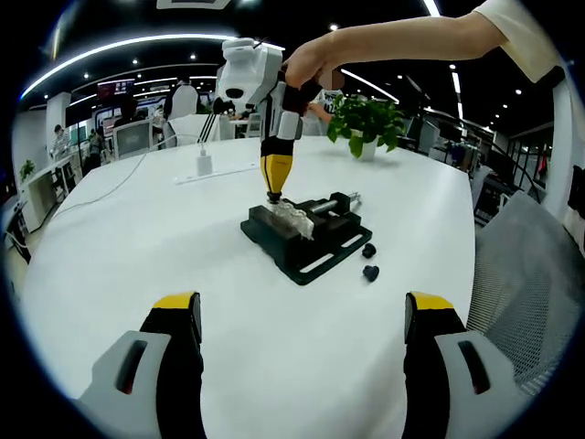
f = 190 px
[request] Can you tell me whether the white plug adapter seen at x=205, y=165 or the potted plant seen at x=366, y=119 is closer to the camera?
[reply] The white plug adapter is closer.
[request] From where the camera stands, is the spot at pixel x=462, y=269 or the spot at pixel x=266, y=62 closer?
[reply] The closer one is the spot at pixel x=266, y=62.
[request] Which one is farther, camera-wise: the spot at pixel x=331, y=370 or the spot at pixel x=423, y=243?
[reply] Looks like the spot at pixel x=423, y=243.
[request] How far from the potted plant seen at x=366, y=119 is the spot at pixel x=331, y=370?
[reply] Somewhere around 0.790 m.
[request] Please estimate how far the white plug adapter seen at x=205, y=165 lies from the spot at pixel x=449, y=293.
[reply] Looks like 0.547 m.
